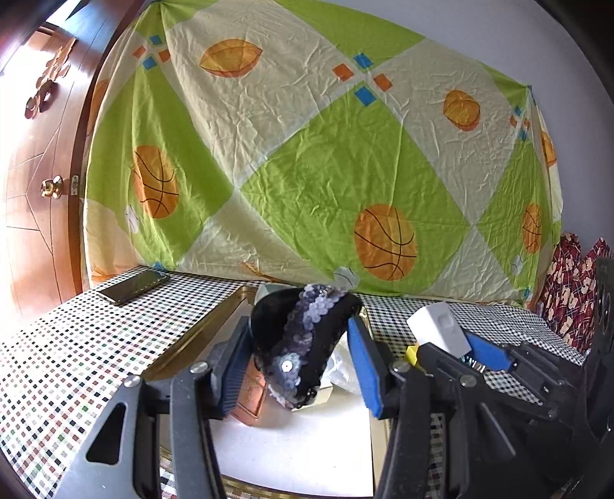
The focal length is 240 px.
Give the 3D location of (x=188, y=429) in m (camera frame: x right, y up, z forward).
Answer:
(-0.030, -0.045, 0.046)

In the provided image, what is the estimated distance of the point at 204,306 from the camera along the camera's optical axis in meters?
0.370

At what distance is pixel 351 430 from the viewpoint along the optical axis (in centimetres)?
16.8

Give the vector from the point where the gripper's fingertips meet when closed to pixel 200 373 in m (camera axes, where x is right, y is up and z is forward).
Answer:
(-0.035, -0.005, -0.059)

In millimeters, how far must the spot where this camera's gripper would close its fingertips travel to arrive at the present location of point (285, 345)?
24

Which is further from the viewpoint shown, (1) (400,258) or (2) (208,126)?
(1) (400,258)

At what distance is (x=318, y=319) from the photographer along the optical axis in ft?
0.375

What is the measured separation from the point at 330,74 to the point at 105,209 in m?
0.610

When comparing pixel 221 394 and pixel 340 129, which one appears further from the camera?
pixel 340 129

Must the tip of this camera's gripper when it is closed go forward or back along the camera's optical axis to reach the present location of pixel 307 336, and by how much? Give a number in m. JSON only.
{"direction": "back", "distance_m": 0.021}

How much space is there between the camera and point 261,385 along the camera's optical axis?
0.193m

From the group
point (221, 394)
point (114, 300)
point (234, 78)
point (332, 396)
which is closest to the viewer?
point (221, 394)

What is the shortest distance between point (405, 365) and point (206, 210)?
46.7 centimetres

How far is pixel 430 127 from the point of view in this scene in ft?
1.317

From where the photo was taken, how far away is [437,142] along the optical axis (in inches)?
16.14

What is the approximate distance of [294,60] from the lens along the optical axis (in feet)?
1.173

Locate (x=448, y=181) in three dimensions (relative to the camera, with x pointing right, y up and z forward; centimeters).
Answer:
(33.7, 18.3, 43.3)

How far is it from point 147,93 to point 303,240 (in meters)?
0.516

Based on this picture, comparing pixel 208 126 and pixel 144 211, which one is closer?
pixel 208 126

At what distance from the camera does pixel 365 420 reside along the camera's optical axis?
0.594 ft

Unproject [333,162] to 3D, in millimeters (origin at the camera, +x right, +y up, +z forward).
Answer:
(63, 192, 419)

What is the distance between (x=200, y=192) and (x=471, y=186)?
2.034 feet

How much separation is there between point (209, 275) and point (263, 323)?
425 millimetres

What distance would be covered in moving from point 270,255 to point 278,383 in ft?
1.331

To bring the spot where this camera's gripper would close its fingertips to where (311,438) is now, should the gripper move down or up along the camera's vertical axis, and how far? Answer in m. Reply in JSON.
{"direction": "down", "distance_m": 0.115}

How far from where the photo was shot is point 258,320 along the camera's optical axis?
10.9 centimetres

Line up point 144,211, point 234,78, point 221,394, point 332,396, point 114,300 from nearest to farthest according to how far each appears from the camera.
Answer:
point 221,394 < point 332,396 < point 114,300 < point 234,78 < point 144,211
